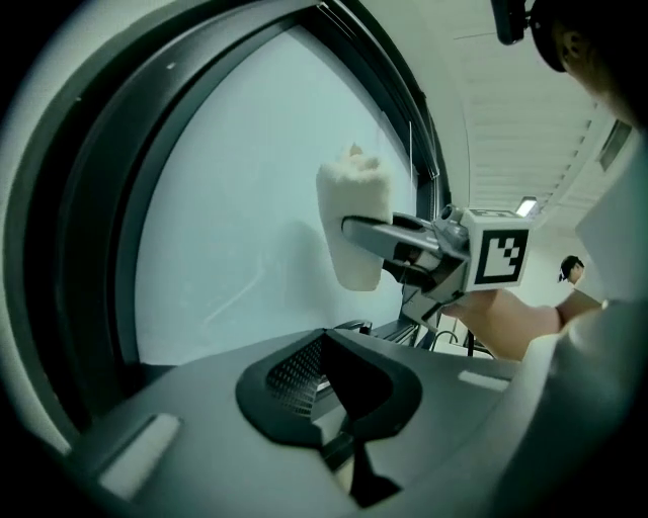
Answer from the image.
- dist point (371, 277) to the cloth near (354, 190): 117 millimetres.
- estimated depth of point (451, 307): 151 millimetres.
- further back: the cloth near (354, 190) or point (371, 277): Point (371, 277).
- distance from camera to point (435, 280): 127 millimetres.
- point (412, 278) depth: 161 millimetres.
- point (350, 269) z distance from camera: 197 millimetres.
